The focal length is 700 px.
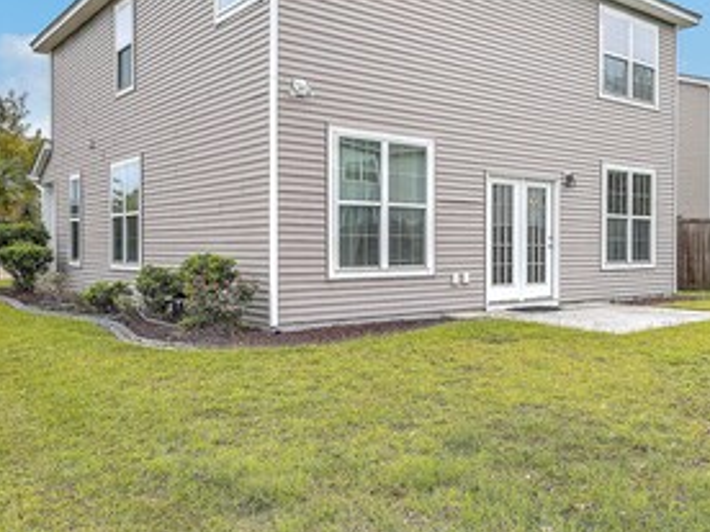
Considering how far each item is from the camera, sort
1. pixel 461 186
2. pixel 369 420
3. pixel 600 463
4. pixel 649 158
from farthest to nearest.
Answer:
1. pixel 649 158
2. pixel 461 186
3. pixel 369 420
4. pixel 600 463

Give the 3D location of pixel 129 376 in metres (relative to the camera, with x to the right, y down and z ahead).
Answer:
(-1.93, 0.96, 6.51)

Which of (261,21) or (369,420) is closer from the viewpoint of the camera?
(369,420)

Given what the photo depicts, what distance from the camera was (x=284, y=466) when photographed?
395 cm

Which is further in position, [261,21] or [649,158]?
[649,158]

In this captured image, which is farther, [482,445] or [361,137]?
[361,137]

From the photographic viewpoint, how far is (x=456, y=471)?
3701 mm

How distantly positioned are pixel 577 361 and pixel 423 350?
5.15 ft

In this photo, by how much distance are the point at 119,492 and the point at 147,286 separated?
6110 mm

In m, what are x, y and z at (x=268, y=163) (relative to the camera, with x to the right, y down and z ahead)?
(-0.97, -1.23, 8.53)

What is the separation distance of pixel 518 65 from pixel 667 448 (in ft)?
26.2

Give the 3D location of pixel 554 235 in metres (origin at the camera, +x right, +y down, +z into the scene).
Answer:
(3.28, -0.51, 11.14)

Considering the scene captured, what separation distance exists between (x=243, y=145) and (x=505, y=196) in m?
4.07

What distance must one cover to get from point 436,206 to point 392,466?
6.29 meters

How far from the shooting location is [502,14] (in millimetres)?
10498

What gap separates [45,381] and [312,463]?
3.57 metres

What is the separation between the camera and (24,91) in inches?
1599

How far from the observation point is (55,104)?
16.6 metres

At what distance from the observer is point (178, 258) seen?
1081 centimetres

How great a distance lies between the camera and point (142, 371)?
670 cm

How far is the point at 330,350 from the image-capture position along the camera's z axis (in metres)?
7.38

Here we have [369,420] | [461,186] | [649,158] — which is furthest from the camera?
[649,158]

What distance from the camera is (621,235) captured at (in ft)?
40.1
